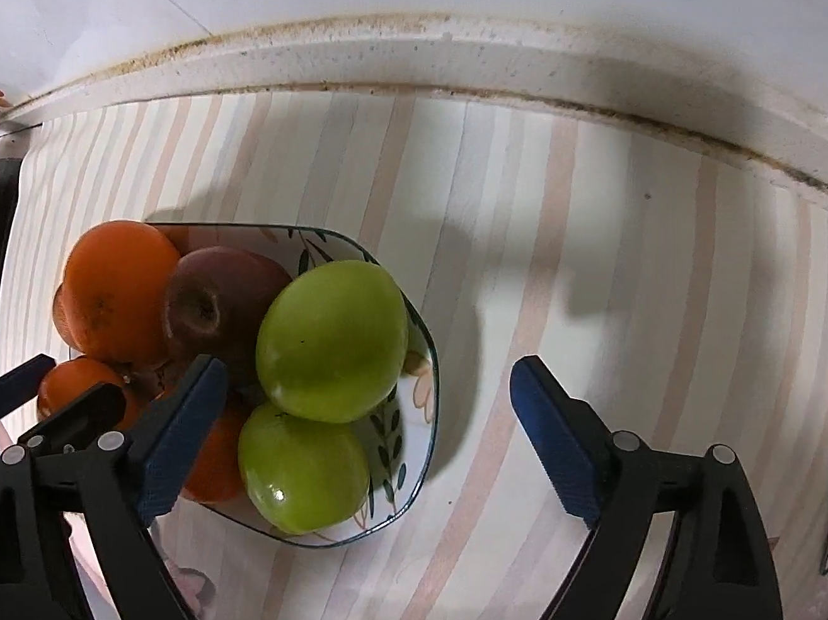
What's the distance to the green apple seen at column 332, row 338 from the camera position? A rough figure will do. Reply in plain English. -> Around 117 mm.
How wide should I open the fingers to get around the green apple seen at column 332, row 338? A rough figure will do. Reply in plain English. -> About 49 mm, judging by the image.
